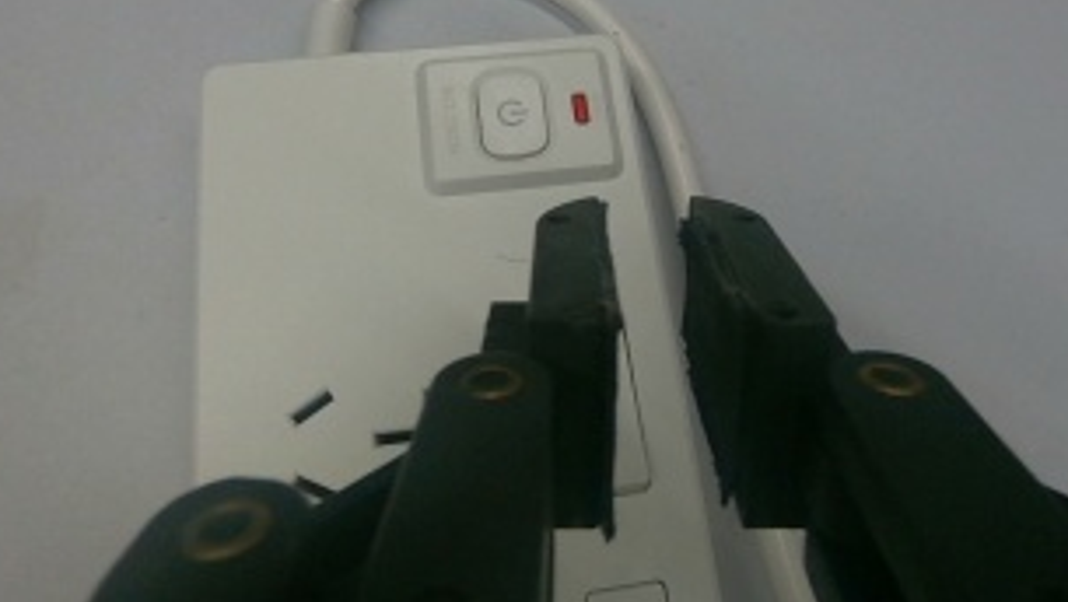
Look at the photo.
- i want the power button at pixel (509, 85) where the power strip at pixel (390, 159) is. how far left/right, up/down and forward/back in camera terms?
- left: 2.3 centimetres, then down: 1.5 centimetres, then back: 0.5 centimetres
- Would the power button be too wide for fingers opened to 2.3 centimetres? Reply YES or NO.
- NO
